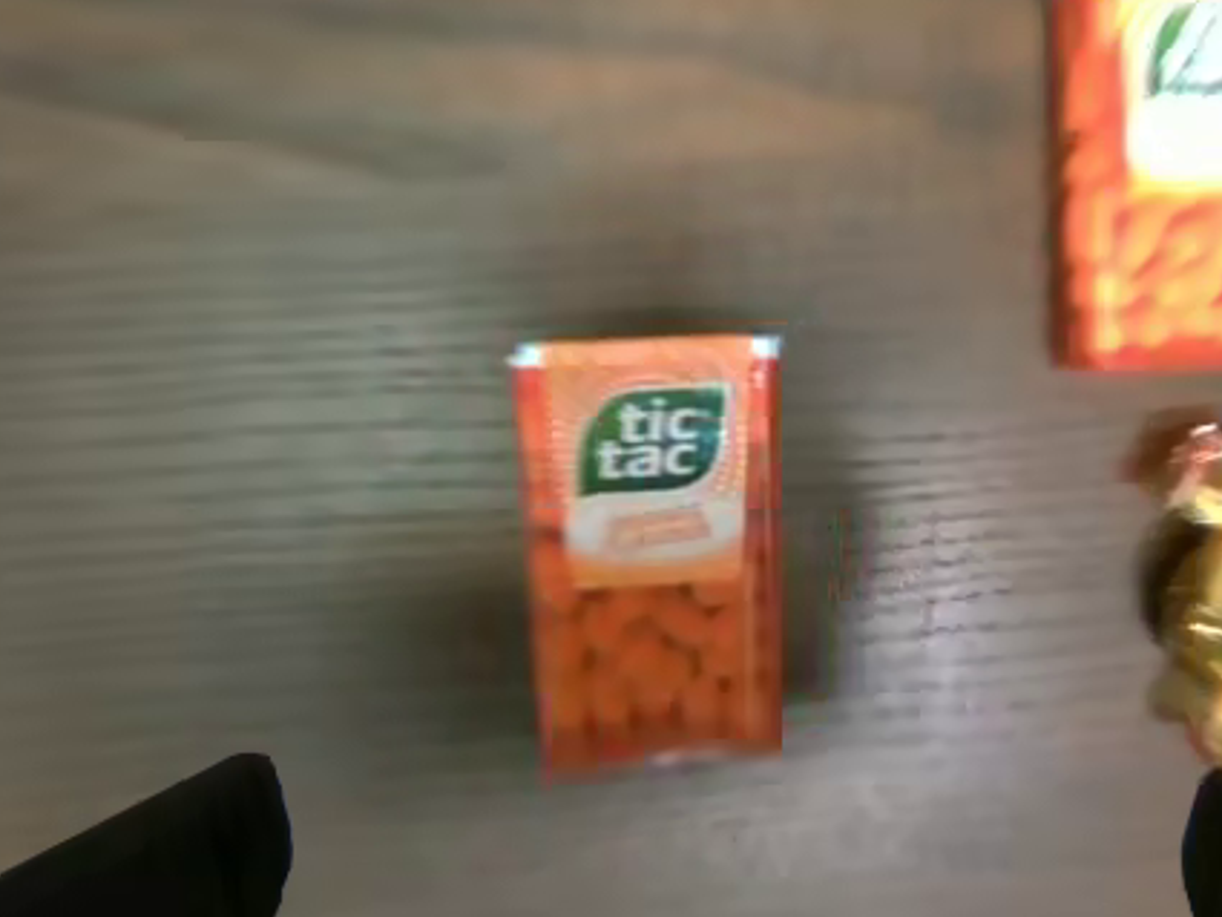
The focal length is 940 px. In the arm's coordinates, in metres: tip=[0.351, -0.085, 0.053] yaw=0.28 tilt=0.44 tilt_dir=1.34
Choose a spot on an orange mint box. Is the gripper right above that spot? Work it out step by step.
Orange mint box: pixel (654, 544)
Going straight down, the gripper lands at: (670, 690)
Offset right in the image ≈ -0.002 m
Offset up in the image ≈ 0.021 m
Image right, in the arm's axes = (cos(yaw), sin(yaw)) = (cos(0.28), sin(0.28)) = (0.961, 0.276)
Image up, in the arm's axes = (-sin(yaw), cos(yaw)) = (-0.276, 0.961)
Move = offset right × image right + offset up × image up = -0.002 × (0.961, 0.276) + 0.021 × (-0.276, 0.961) = (-0.008, 0.020) m
New position = tip + move = (0.351, -0.085) + (-0.008, 0.020) = (0.343, -0.065) m
Distance to move = √((-0.008)² + 0.020²) = 0.022 m
Lined up (within 0.02 m)? 0.022 ≥ 0.02, so no
